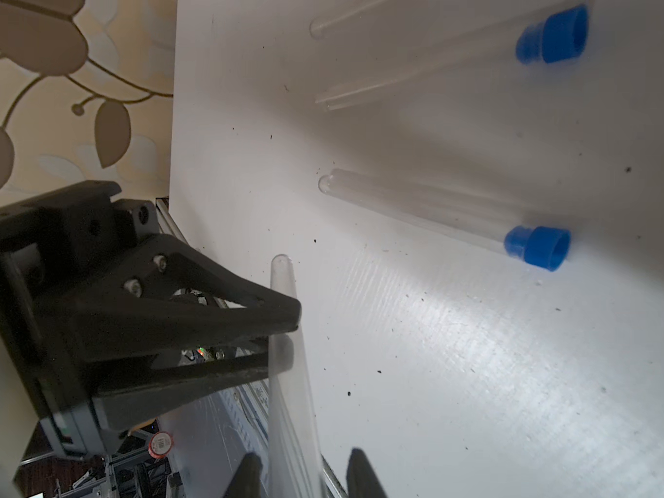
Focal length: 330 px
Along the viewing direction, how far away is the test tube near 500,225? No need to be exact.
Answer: roughly 15 centimeters
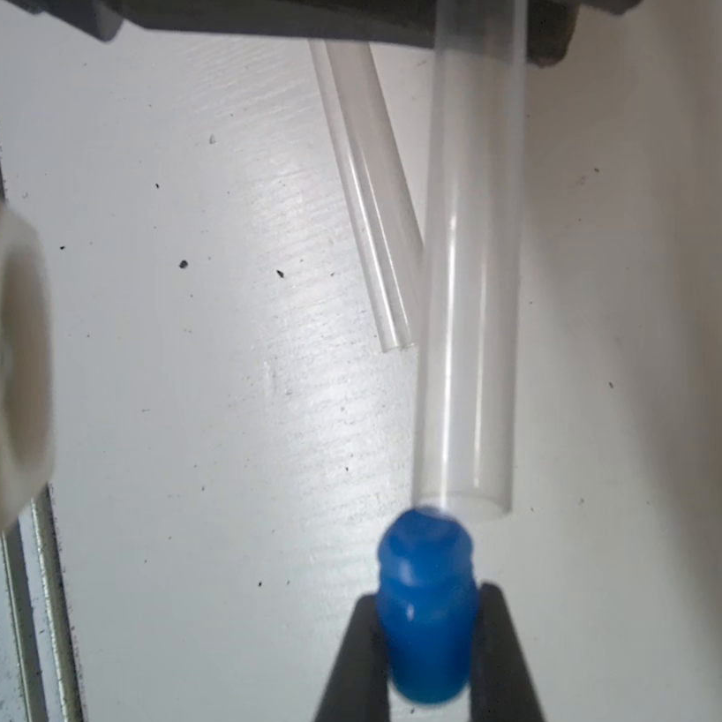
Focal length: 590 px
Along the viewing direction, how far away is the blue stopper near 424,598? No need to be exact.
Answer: roughly 8 centimeters
